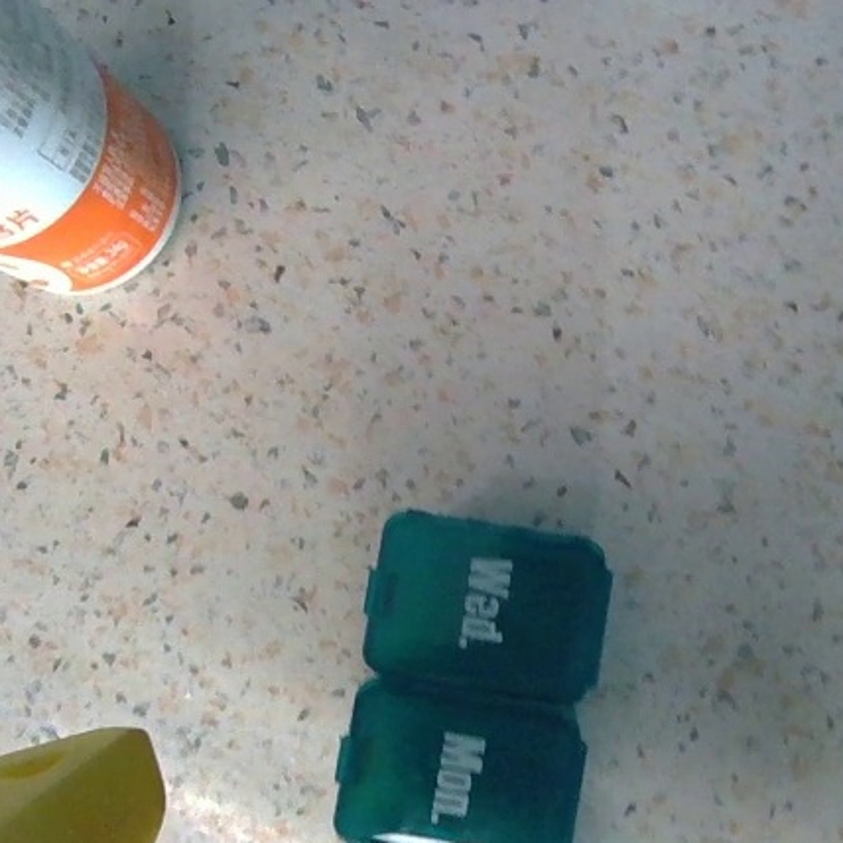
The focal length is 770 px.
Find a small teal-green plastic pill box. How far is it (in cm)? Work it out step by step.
Position in the image: (475, 605)
Endpoints: (369, 590), (603, 627)
Size in the image = √((603 − 369)² + (627 − 590)²) = 237 px
Physical size ≈ 4.0 cm
Depth = focal length × physical size / size in the image = 770 × 4.0 / 237 = 13.0 cm
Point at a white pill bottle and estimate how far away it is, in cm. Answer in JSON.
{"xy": [34, 166], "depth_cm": 12.3}
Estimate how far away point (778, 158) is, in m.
0.156
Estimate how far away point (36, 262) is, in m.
0.142
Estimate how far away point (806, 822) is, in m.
0.146
